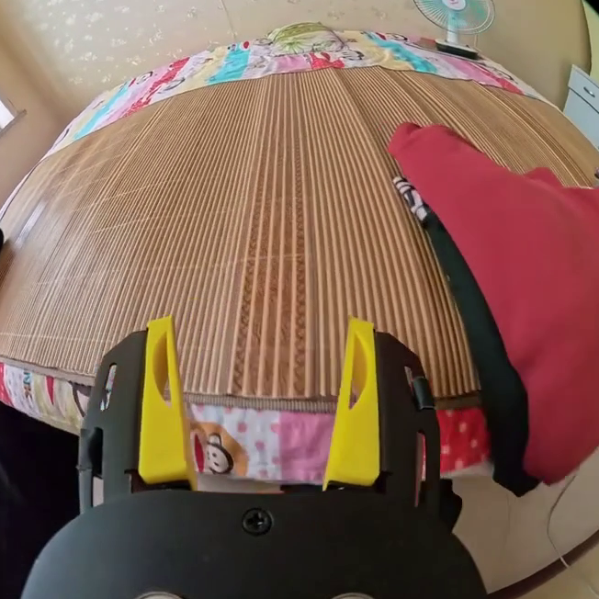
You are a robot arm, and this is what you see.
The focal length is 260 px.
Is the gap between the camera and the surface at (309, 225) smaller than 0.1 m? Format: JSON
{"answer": false}
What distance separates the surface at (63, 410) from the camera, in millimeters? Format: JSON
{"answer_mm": 195}
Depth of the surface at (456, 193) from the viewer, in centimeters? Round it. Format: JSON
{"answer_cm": 19}
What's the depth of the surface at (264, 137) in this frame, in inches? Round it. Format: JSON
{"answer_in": 15}
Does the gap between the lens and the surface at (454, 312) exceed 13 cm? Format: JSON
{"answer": true}
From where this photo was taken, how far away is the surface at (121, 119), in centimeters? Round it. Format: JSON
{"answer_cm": 60}
